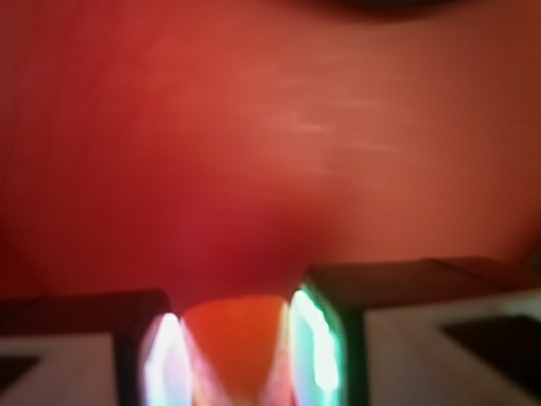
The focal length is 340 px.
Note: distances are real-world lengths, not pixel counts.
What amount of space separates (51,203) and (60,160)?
0.01 m

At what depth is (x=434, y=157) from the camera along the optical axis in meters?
0.10

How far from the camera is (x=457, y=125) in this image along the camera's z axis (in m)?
0.10

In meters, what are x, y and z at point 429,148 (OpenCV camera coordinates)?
(0.047, -0.016, 0.102)

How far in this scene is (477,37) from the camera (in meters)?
0.09

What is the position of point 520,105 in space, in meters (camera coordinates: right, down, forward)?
(0.075, -0.029, 0.100)

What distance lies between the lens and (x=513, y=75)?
97mm

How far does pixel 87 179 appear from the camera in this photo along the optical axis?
8.4 centimetres

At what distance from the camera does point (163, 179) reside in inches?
3.48

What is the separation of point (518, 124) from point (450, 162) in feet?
0.08

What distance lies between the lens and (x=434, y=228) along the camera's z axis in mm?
111

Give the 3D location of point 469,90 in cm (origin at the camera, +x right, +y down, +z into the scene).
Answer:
(5.8, -3.2, 9.7)

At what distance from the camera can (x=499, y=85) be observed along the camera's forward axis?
9.8 centimetres

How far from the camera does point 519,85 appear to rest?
0.10 meters
